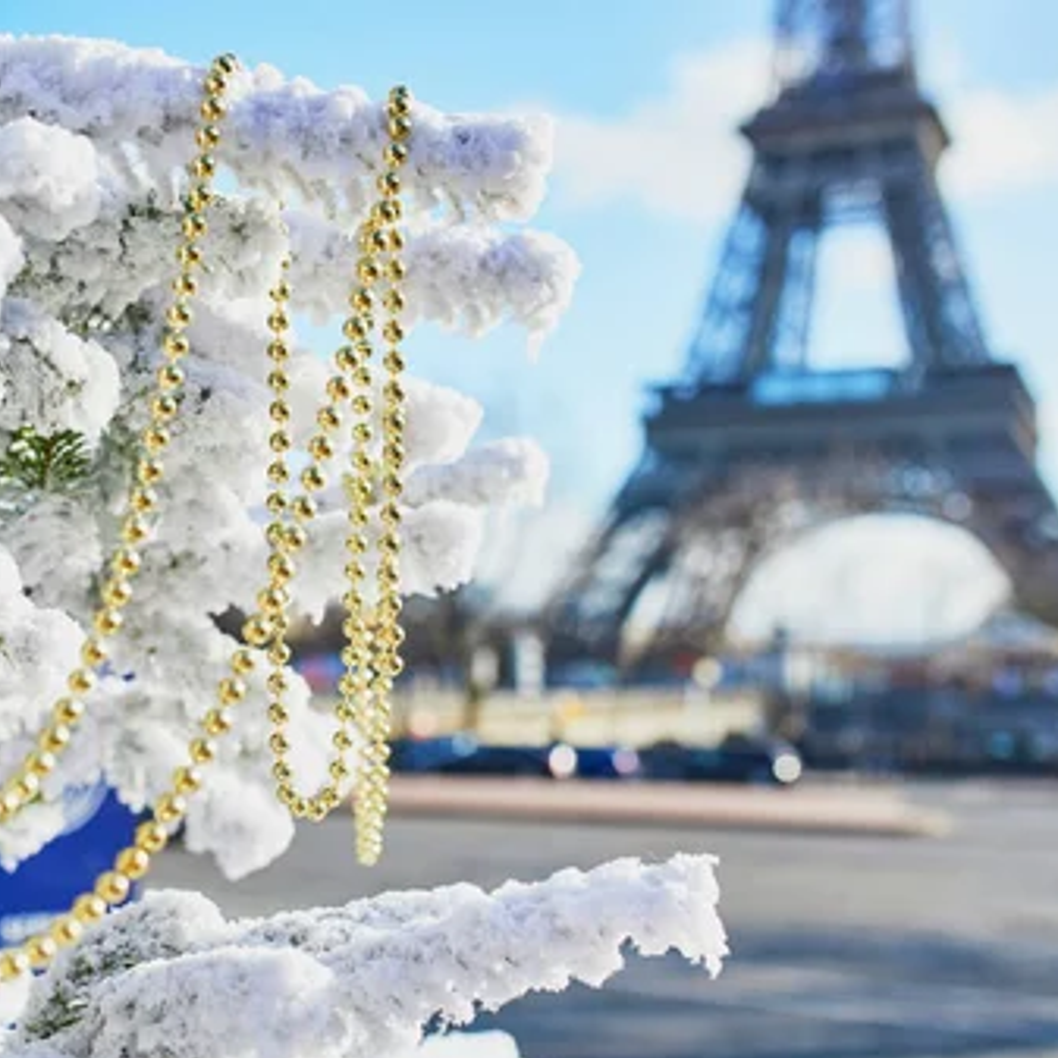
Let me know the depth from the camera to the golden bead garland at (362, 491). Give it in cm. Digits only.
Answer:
86.8
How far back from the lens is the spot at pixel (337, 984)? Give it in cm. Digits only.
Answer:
68.7
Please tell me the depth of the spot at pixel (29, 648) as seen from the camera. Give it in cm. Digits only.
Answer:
71.7
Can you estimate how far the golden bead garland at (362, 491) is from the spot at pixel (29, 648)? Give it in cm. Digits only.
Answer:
19.4
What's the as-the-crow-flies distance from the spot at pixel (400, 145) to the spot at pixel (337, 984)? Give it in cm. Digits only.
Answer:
25.5
